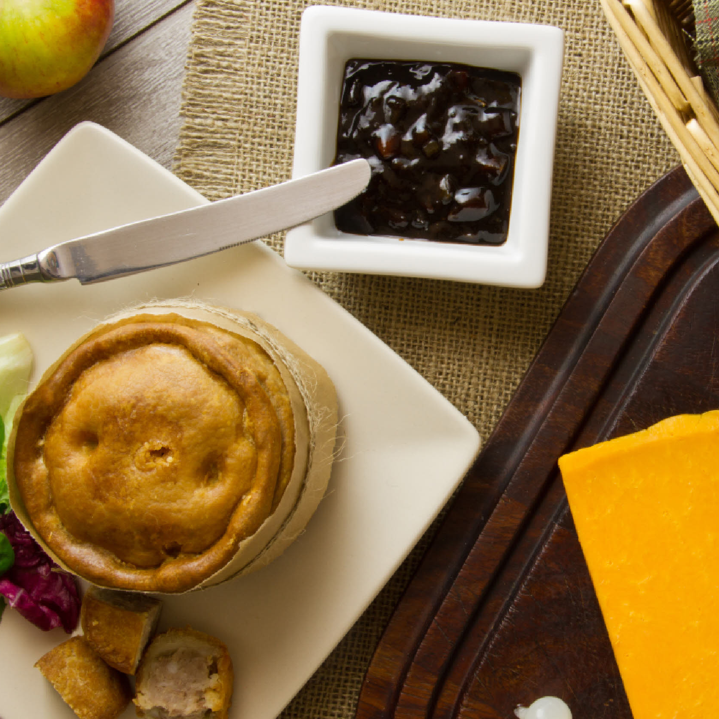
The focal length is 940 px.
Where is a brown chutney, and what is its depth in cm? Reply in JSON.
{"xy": [430, 150], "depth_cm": 32.4}
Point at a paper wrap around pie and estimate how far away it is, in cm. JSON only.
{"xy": [174, 448], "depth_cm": 28.1}
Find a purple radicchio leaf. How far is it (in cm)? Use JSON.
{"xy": [34, 579], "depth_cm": 33.2}
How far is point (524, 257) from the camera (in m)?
0.320
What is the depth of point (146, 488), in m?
0.280
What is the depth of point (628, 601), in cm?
32.8
